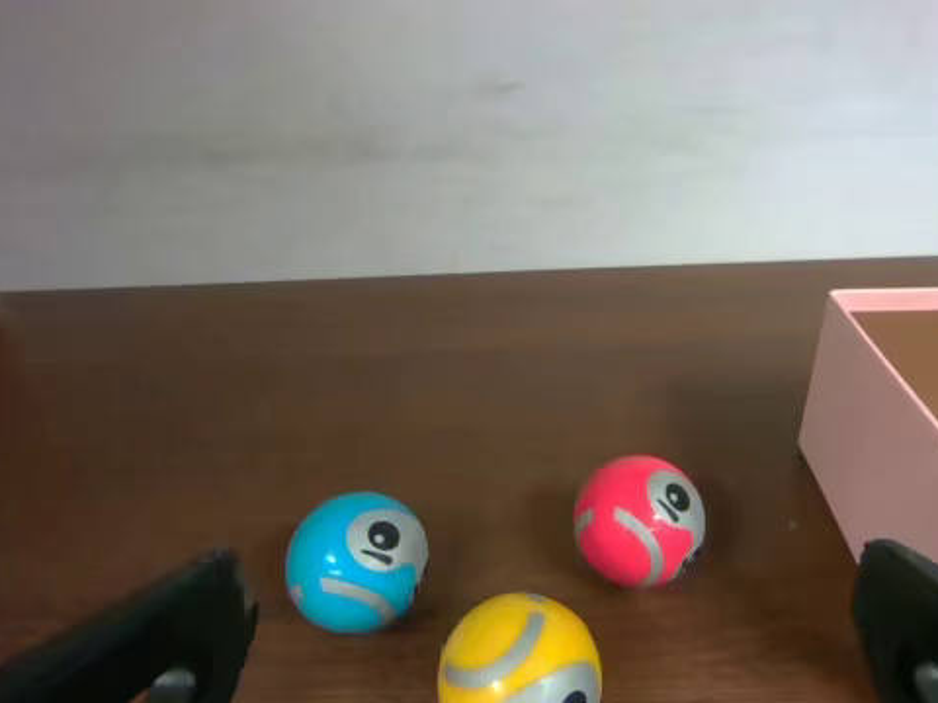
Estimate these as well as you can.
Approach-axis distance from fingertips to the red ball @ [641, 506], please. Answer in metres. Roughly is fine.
0.14 m
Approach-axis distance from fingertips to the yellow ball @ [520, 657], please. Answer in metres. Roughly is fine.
0.07 m
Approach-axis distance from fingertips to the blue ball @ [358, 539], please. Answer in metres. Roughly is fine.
0.12 m
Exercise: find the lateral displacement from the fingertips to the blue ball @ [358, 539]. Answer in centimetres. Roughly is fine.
left: 8 cm
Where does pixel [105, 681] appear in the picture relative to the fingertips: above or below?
below
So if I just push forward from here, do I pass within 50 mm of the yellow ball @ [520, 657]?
no
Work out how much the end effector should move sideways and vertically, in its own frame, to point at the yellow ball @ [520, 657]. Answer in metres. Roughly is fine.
left: 0.01 m; down: 0.11 m
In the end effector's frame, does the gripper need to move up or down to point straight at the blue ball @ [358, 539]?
down
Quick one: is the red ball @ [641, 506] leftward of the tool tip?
no
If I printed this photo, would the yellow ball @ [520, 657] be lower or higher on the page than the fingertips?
lower
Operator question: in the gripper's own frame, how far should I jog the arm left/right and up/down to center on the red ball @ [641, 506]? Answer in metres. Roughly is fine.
right: 0.04 m; down: 0.10 m
